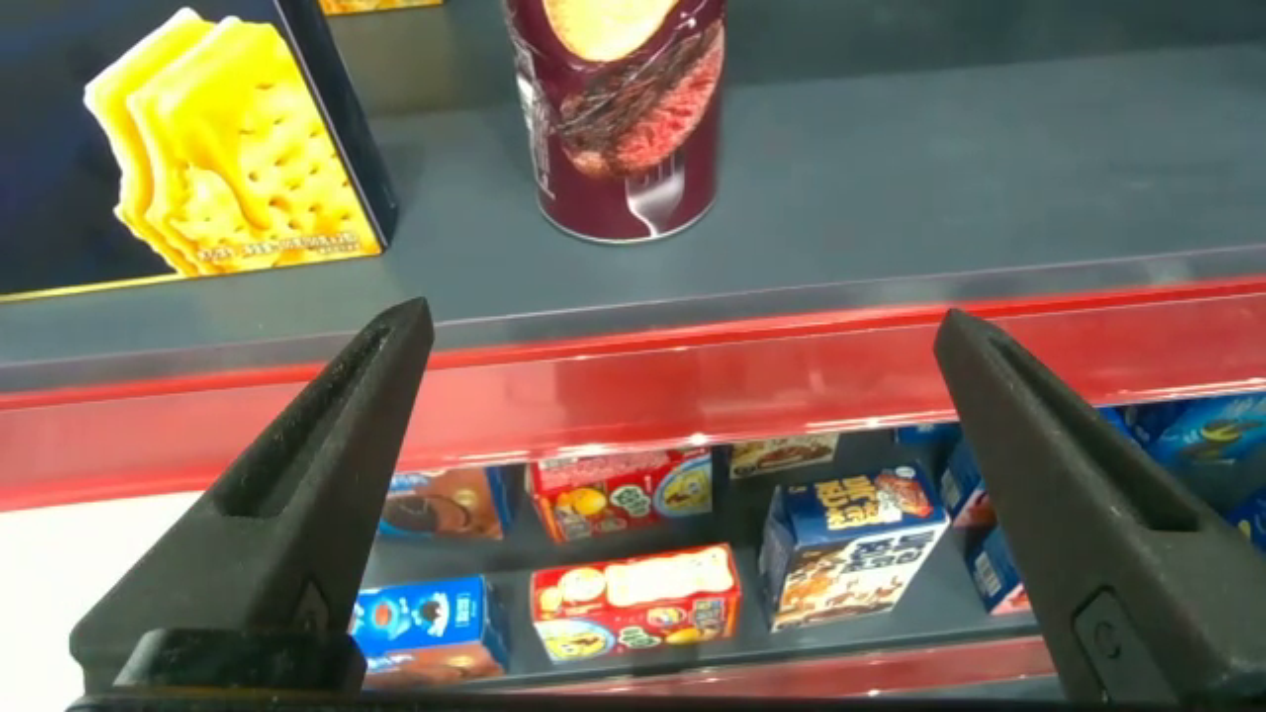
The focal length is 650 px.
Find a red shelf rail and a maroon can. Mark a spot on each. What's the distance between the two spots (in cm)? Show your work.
Red shelf rail: pixel (827, 368), depth ≈ 20.1 cm
Maroon can: pixel (618, 58), depth ≈ 16.9 cm
Offset across the image ≈ 10.4 cm
Depth offset = 20.1 - 16.9 = 3.2 cm
Distance = sqrt(offset across the image^2 + depth offset^2) = sqrt(10.4^2 + 3.2^2) = 10.9 cm
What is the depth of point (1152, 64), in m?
0.278
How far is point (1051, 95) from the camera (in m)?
0.265
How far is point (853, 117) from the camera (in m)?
0.261
